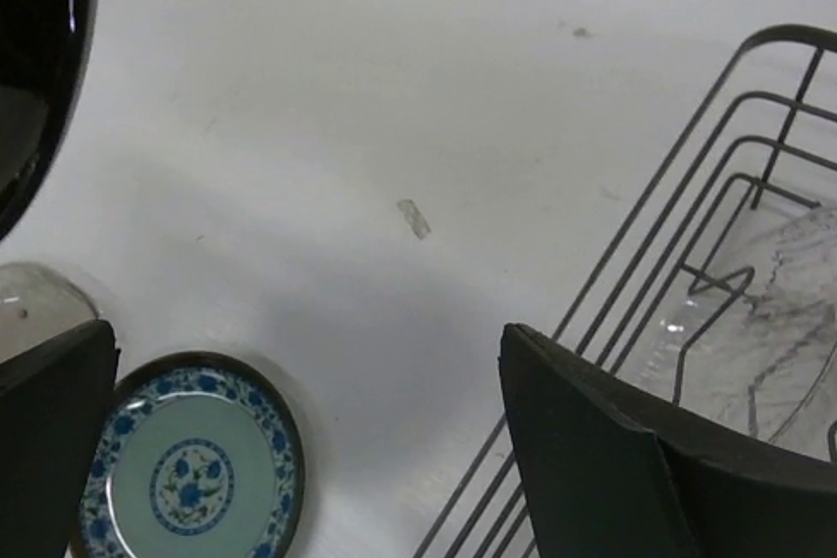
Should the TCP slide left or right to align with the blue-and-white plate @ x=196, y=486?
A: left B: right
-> A
